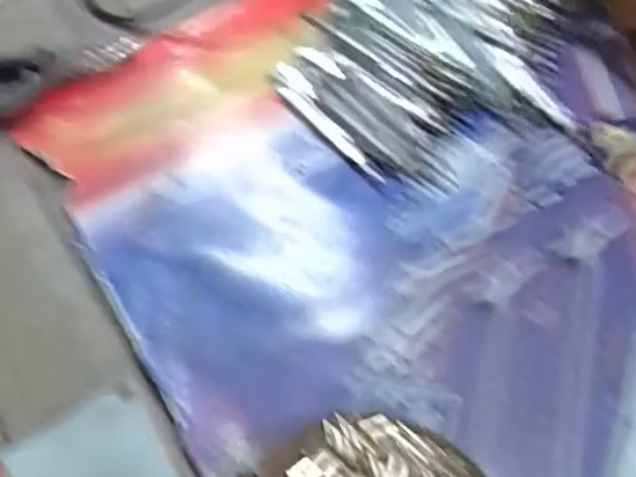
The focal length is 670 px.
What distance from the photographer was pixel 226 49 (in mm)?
432

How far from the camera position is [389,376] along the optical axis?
330 millimetres

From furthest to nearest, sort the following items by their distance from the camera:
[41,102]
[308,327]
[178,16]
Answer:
[178,16] → [41,102] → [308,327]

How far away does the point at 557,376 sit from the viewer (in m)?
0.337

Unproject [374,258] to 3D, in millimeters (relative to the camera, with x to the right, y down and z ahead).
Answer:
(29, 11, 363)

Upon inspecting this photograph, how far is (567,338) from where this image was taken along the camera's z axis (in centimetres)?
34.9

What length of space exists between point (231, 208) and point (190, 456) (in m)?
0.139

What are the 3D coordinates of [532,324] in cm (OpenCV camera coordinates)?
(10.6, 4.4, 35.1)

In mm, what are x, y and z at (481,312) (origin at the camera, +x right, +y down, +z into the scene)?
(81, 38, 352)

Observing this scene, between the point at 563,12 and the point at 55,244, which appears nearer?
the point at 55,244

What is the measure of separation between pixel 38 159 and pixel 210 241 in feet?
0.378

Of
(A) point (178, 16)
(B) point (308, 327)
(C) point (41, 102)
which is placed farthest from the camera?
(A) point (178, 16)

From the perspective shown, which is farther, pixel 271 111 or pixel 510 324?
pixel 271 111

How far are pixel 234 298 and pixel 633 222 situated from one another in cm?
22.0

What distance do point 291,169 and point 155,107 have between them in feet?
0.306

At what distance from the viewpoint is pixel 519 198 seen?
15.40 inches

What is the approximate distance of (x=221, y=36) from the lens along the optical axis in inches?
17.16

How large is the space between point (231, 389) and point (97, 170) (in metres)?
0.152

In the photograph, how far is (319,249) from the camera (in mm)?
362

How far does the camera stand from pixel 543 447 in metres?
0.317

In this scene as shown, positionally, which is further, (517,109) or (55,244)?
(517,109)

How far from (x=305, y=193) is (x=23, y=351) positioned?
174 mm

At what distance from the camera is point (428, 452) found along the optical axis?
0.968 feet
